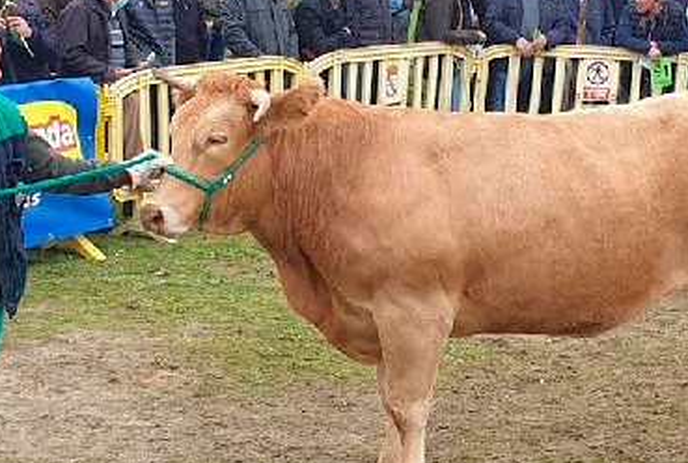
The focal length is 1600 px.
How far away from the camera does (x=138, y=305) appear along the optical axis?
9973mm

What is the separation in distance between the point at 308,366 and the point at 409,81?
6384mm

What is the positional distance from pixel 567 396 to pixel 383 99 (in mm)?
6242

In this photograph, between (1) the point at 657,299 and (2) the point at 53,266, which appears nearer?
(1) the point at 657,299

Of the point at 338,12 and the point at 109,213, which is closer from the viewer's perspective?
the point at 109,213

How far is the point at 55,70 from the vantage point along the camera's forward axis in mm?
11604

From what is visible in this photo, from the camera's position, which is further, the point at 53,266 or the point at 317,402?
the point at 53,266

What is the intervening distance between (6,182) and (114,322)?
12.4ft

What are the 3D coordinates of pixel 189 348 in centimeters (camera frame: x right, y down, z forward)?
(-87, 66, 904)

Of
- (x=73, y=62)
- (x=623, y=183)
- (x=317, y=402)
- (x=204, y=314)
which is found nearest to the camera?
(x=623, y=183)

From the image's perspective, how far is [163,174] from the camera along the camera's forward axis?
6417 millimetres

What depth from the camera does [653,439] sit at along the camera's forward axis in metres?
7.67

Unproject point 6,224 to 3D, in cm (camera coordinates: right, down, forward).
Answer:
(-124, -2, 585)

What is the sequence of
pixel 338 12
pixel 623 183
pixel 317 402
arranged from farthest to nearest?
pixel 338 12 → pixel 317 402 → pixel 623 183

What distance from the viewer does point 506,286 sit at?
666cm

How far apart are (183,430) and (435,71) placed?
7729 mm

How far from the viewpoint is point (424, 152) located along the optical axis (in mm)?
6651

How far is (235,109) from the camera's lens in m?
6.46

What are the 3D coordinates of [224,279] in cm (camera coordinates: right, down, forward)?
(-80, 32, 1070)

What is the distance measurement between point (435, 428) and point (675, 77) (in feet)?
25.6

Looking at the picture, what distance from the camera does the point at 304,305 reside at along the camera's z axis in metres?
6.83

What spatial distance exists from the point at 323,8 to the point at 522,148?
7544mm

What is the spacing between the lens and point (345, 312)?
6.72 metres
